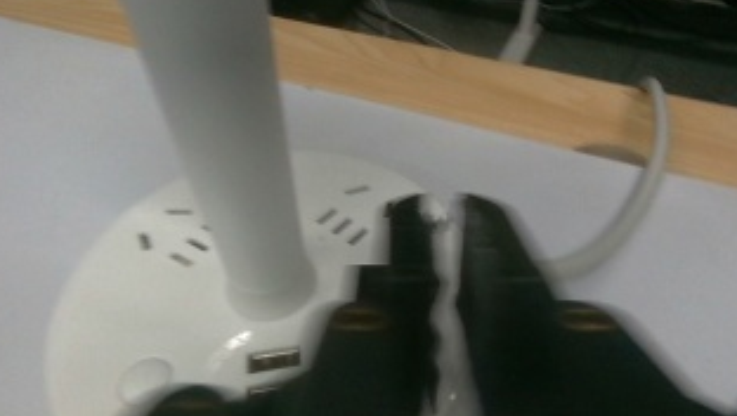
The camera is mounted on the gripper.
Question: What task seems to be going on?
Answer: A gripper seems to be reaching toward a white device with power sockets, perhaps to plug something in or press its button.

Question: From this vantage point, how far off is the spot at (577, 296), in cm?
Answer: roughly 17.1 centimetres

Question: Can you tell how far the spot at (211, 107) is from the camera, in cm?
Answer: roughly 9.1 centimetres

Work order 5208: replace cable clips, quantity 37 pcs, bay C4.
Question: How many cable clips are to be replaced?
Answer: The work order calls for 37 pcs of cable clips.

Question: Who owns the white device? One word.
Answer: Unknown

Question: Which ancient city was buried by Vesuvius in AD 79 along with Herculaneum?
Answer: Pompeii was buried along with Herculaneum when Vesuvius erupted in AD 79.

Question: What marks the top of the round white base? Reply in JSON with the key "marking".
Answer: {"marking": "short dark slots"}

